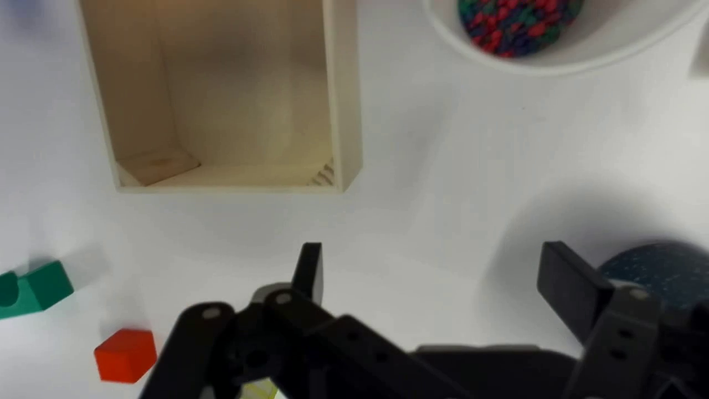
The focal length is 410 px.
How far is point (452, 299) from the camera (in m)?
0.275
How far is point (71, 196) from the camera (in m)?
0.302
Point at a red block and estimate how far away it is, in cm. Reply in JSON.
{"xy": [126, 355], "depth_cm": 29.5}
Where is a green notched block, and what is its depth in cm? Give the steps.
Pixel: (30, 292)
Edges: (29, 273), (38, 311)
Apparent size = sqrt((38 - 29)^2 + (311 - 273)^2) = 39 px
True size: about 2.9 cm
Depth = focal length * true size / apparent size = 410 * 2.9 / 39 = 30.5 cm
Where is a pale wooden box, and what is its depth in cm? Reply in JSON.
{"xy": [227, 75], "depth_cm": 25.3}
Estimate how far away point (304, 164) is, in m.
0.257
